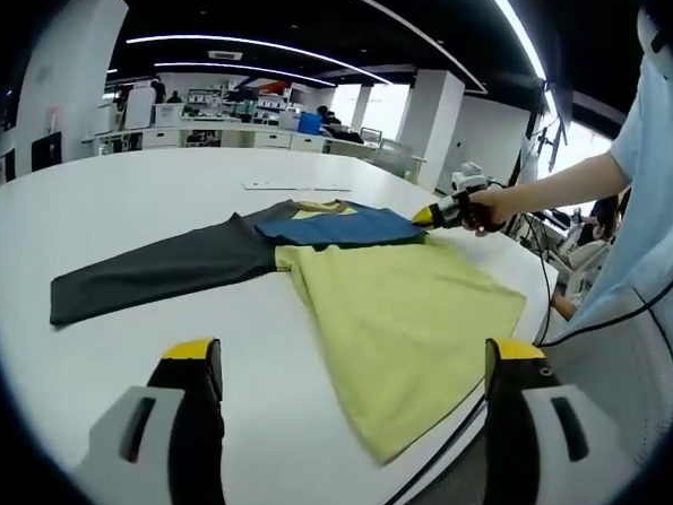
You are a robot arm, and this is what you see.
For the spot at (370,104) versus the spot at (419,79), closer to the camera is the spot at (419,79).
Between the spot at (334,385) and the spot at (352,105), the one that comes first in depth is the spot at (334,385).
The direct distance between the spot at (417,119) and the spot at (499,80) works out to 191 centimetres.
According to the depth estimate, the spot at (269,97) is 525 centimetres from the camera.
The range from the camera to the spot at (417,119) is 389 centimetres.
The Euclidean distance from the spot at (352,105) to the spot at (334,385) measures 708 centimetres.
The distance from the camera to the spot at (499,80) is 273 centimetres.
